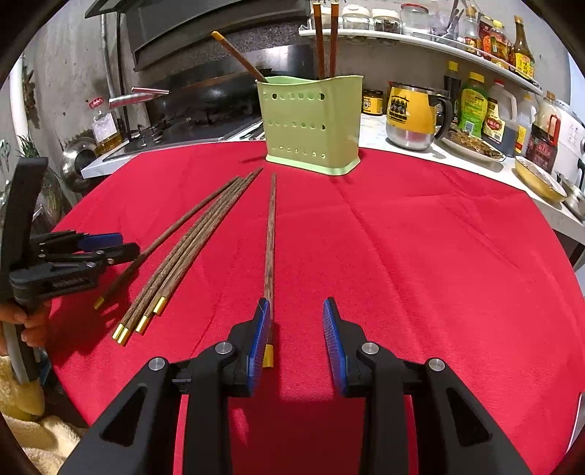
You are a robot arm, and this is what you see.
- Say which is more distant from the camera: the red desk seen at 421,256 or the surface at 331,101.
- the surface at 331,101
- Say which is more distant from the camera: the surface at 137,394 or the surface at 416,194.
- the surface at 416,194
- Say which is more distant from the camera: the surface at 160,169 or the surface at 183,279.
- the surface at 160,169
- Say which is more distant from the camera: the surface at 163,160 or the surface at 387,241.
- the surface at 163,160
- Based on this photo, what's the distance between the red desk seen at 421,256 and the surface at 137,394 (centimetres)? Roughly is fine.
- about 21 centimetres
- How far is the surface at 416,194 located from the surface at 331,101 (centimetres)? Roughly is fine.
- about 15 centimetres
